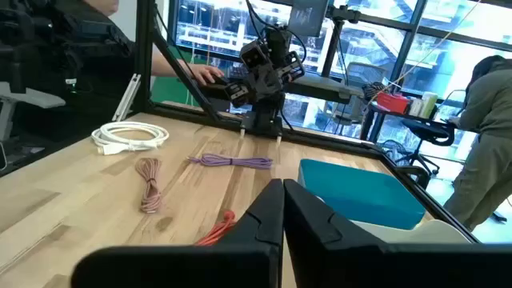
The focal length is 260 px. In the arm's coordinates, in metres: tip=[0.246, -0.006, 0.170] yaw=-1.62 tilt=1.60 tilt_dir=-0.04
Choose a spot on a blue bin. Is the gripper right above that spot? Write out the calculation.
Blue bin: pixel (374, 204)
Spot straight below the gripper: below the picture
Offset right in the picture ~ 0.178 m
Offset up in the picture ~ 0.229 m
Picture right, in the arm's axes = (cos(yaw), sin(yaw)) = (cos(-1.62), sin(-1.62)) = (-0.049, -0.999)
Picture up, in the arm's axes = (-sin(yaw), cos(yaw)) = (0.999, -0.049)
Move = offset right * picture right + offset up * picture up = 0.178 * (-0.049, -0.999) + 0.229 * (0.999, -0.049) = (0.220, -0.189) m
Target = tip + move = (0.246, -0.006) + (0.220, -0.189) = (0.466, -0.195) m
Distance to move = sqrt(0.220**2 + (-0.189)**2) = 0.290 m
Lined up (within 0.02 m)? 0.290 >= 0.02, so no
